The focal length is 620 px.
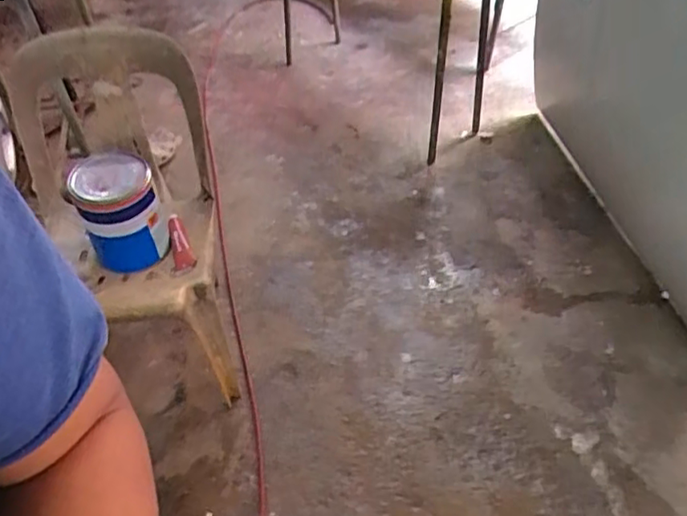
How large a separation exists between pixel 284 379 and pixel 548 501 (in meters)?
0.669

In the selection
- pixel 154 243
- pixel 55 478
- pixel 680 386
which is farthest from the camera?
pixel 680 386

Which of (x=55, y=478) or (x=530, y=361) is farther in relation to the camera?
(x=530, y=361)

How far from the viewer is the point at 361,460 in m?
1.423

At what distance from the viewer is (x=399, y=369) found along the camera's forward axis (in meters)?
1.542

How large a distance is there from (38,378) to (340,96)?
2149mm

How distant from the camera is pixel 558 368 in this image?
1573 mm

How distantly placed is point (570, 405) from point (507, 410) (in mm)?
151

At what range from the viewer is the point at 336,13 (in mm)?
2078

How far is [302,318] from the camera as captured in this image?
1692 mm

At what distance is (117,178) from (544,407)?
3.612 ft

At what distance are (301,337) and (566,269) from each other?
0.788 meters

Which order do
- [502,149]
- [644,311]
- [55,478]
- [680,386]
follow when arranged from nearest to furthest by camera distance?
[55,478] → [680,386] → [644,311] → [502,149]

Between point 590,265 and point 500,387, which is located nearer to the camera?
point 500,387

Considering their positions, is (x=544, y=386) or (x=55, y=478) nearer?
(x=55, y=478)

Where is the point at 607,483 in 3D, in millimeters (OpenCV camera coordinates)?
(589, 502, 1387)

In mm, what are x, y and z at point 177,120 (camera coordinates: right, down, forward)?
(-533, -443, 2003)

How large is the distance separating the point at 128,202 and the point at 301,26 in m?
1.487

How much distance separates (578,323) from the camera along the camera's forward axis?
5.442 ft

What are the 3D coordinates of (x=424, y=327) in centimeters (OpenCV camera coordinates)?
(22.3, 19.2, 172.0)

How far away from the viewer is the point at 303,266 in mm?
1819

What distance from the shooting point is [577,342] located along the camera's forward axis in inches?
63.33

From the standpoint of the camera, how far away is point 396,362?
5.113ft
